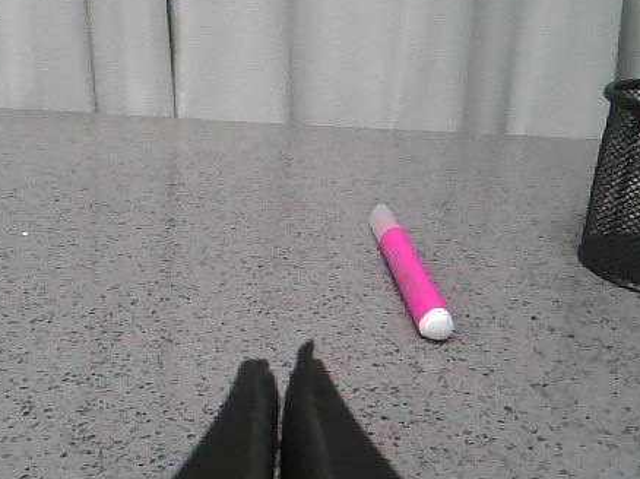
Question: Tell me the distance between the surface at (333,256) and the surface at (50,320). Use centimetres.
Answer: 15 centimetres.

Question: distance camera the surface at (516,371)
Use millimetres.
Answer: 307 millimetres.

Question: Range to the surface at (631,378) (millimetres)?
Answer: 309 millimetres.

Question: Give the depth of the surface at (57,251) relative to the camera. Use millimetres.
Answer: 379 millimetres.

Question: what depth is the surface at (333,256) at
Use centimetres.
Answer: 40 centimetres.

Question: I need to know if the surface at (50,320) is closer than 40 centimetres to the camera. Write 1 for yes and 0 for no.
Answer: 1

